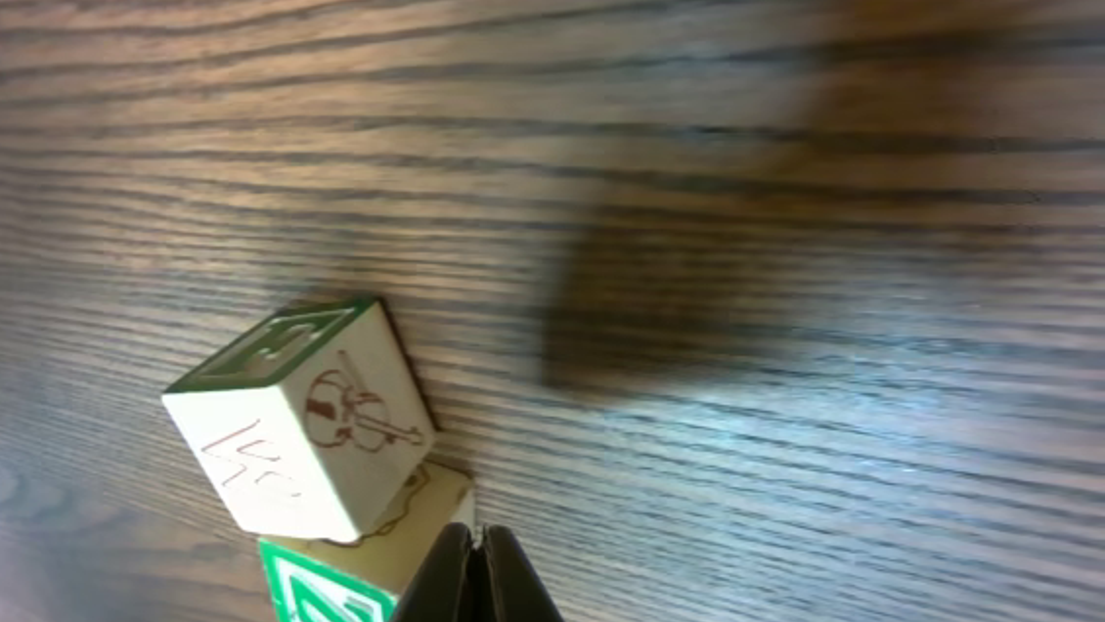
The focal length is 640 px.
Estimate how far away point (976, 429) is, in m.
0.08
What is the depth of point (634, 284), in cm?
9.1
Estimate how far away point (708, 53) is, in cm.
7.3
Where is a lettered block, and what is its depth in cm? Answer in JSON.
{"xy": [298, 411], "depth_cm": 9.4}
